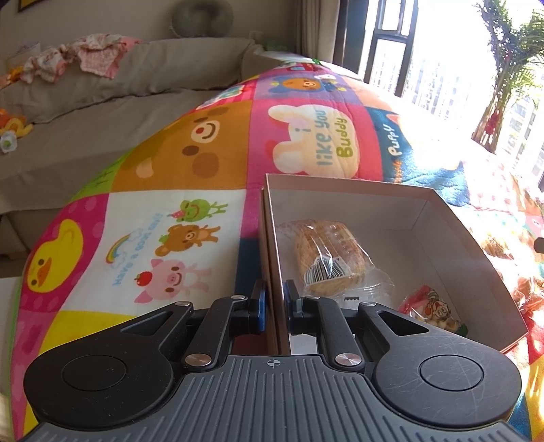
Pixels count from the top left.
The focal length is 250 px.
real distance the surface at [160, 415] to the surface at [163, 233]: 10 in
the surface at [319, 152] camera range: 14 in
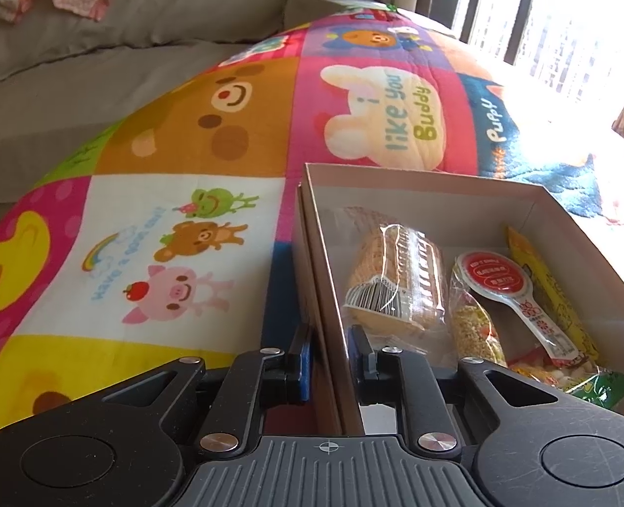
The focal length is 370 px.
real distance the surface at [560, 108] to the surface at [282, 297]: 19 in
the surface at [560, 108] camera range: 17 in
